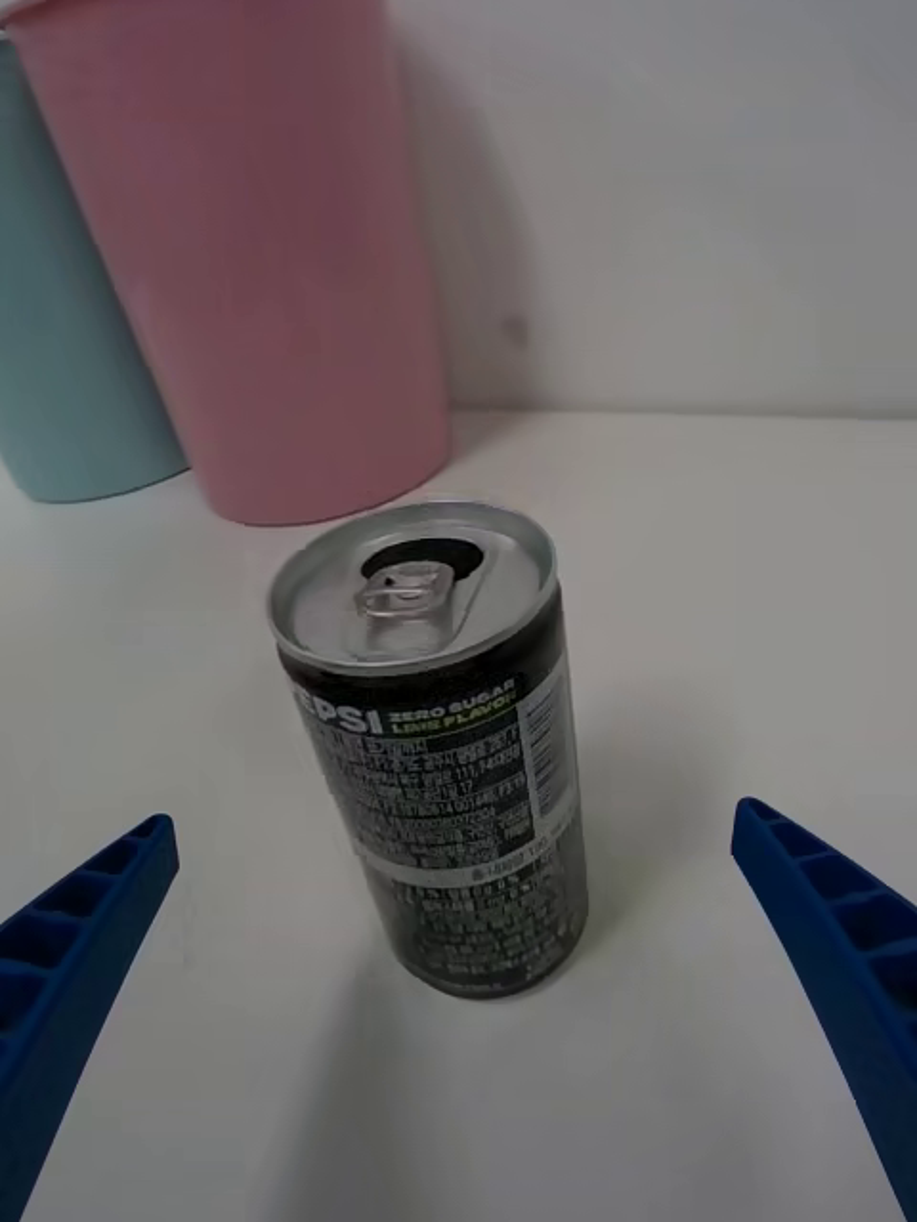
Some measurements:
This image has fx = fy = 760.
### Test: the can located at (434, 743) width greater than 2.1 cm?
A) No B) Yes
B

